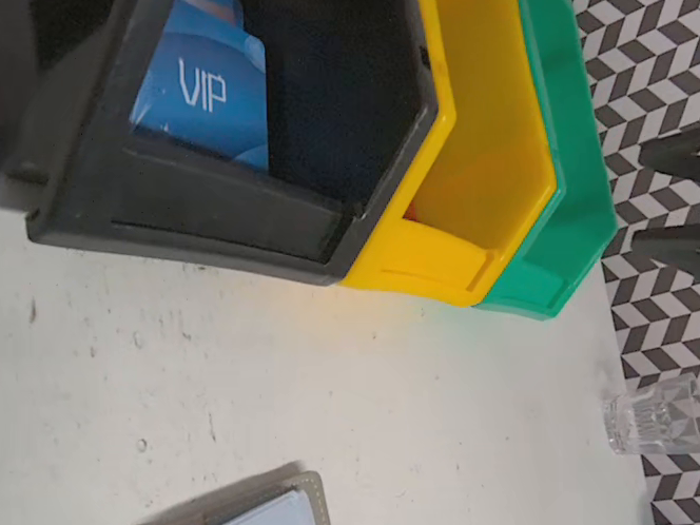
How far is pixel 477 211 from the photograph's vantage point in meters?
0.355

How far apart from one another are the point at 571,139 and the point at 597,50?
1.371 ft

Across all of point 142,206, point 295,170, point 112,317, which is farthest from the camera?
point 295,170

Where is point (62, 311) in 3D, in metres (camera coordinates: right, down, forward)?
(-0.078, 0.014, 0.188)

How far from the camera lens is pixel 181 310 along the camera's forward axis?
0.228 metres

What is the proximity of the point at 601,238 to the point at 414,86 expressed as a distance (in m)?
0.247

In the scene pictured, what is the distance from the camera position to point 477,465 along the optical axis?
0.387 metres

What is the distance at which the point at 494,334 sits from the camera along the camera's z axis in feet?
1.497

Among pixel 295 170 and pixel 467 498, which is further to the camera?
pixel 467 498

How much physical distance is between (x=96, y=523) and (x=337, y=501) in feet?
0.377

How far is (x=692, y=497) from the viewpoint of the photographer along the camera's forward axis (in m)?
0.747

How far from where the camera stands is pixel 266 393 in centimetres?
25.2

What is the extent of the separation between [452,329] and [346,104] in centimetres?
18.5

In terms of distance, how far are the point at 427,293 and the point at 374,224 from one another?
2.64 inches

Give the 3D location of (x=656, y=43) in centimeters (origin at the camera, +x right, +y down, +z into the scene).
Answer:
(31.8, -20.6, 80.3)

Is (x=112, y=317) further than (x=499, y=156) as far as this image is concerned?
No

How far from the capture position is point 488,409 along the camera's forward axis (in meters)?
0.420

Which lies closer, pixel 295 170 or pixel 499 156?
pixel 295 170

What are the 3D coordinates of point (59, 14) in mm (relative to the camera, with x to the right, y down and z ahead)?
(-66, -51, 166)

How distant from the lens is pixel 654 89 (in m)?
0.799

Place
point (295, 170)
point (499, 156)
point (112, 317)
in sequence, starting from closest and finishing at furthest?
point (112, 317)
point (295, 170)
point (499, 156)

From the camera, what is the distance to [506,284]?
37.9 cm

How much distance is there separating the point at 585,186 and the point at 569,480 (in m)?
0.198
